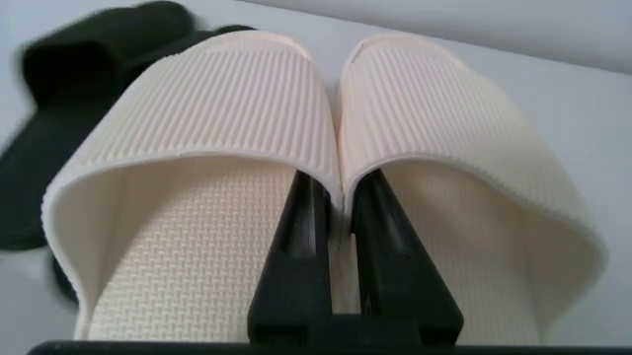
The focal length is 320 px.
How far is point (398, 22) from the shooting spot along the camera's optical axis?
328 millimetres

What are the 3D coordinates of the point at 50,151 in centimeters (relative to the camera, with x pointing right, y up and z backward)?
(-19.4, 1.8, -23.5)

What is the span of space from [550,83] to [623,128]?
0.227ft

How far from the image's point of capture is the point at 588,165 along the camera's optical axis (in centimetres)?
25.3

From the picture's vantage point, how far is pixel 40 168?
0.228 metres

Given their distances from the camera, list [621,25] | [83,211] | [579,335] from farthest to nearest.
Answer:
[621,25] → [579,335] → [83,211]

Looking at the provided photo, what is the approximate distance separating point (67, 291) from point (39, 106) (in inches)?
6.26

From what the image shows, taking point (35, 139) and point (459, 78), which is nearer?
point (459, 78)

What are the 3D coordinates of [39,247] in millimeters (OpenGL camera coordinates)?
(-178, -46, -207)

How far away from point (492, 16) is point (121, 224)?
0.341m

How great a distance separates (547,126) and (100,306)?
330mm

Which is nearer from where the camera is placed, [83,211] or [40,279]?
[83,211]

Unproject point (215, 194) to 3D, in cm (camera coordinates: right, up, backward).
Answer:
(-4.1, -0.8, -13.5)

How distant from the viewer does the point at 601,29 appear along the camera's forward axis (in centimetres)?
27.6

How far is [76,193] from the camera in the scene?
10.8 cm

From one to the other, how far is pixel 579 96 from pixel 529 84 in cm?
4.5

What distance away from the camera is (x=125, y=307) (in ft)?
0.371

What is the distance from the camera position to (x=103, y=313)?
0.114 meters

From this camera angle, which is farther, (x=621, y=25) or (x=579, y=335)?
(x=621, y=25)

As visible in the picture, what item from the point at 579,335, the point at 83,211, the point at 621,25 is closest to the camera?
the point at 83,211

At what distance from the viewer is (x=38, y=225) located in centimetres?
20.5

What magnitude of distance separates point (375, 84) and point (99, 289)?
0.141 meters

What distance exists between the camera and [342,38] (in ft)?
1.062
